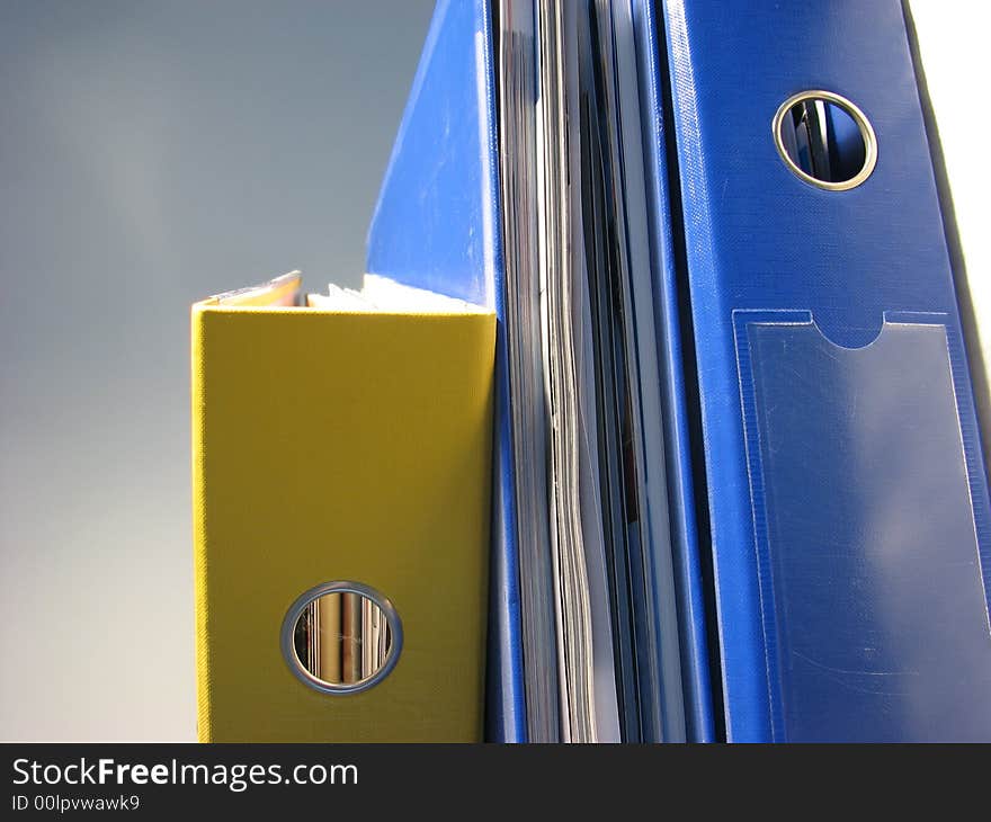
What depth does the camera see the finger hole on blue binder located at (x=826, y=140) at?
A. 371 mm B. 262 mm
A
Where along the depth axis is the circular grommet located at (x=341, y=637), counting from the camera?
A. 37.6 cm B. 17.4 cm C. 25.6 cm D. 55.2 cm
A
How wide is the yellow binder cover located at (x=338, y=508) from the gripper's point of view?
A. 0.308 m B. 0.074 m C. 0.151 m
B
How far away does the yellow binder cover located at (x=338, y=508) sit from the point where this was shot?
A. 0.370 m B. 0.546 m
A
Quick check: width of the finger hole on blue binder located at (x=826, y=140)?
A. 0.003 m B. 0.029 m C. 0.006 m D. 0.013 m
B
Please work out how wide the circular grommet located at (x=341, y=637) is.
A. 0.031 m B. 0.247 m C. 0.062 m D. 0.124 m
A
